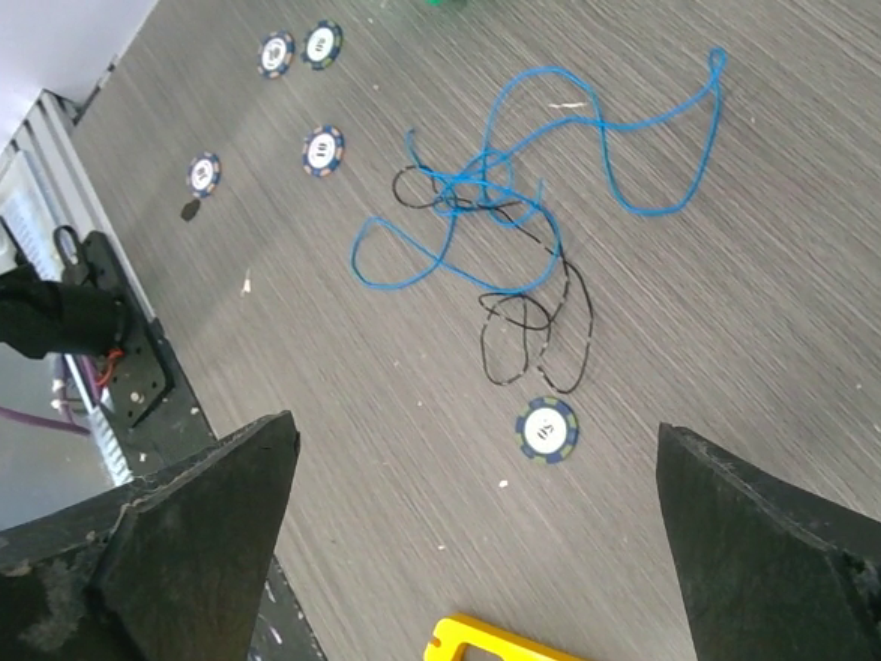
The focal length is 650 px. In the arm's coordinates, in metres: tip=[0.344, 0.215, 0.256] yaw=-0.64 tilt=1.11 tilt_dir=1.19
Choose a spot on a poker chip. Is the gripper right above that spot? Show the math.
Poker chip: pixel (545, 421)
Where the gripper would land: (676, 456)
Gap right in the image ≈ -0.077 m
Gap up in the image ≈ 0.021 m
Image right, in the arm's axes = (cos(yaw), sin(yaw)) = (cos(-0.64), sin(-0.64)) = (0.802, -0.597)
Image up, in the arm's axes = (-sin(yaw), cos(yaw)) = (0.597, 0.802)
Move = gap right * image right + gap up * image up = -0.077 * (0.802, -0.597) + 0.021 * (0.597, 0.802) = (-0.049, 0.063) m
Target = tip + move = (0.344, 0.215) + (-0.049, 0.063) = (0.295, 0.278) m
Length of the move = sqrt((-0.049)^2 + 0.063^2) = 0.080 m
Lined up (within 0.02 m)? 0.080 >= 0.02, so no
